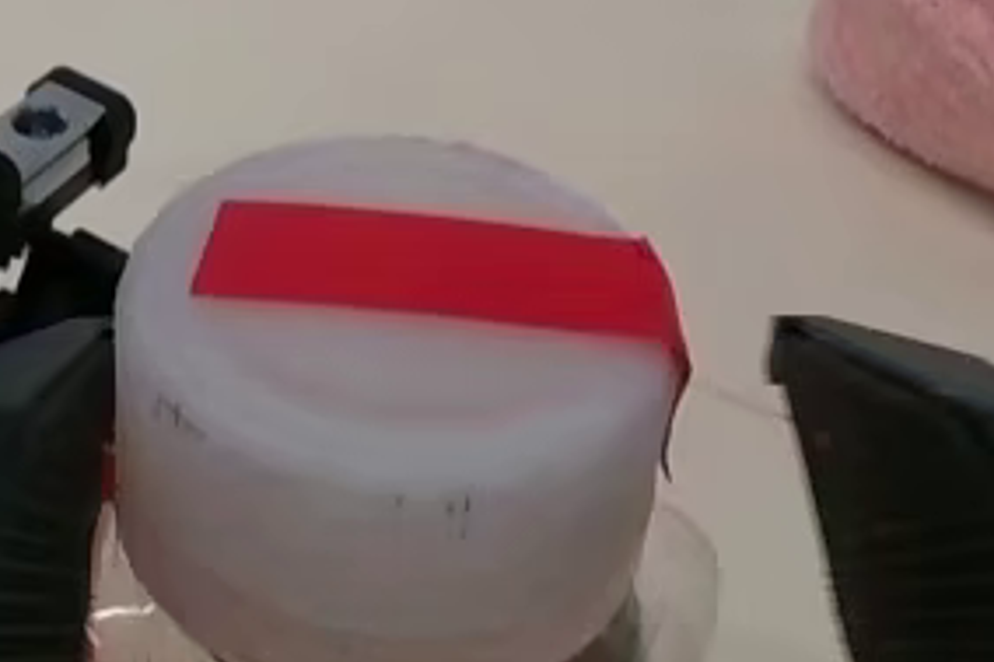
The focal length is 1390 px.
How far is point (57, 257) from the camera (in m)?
0.15
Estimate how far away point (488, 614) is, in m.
0.09
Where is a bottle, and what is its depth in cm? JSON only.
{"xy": [407, 607], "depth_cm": 9.0}
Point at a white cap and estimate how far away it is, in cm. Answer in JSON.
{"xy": [390, 509], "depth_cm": 8.6}
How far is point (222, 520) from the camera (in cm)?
9.2
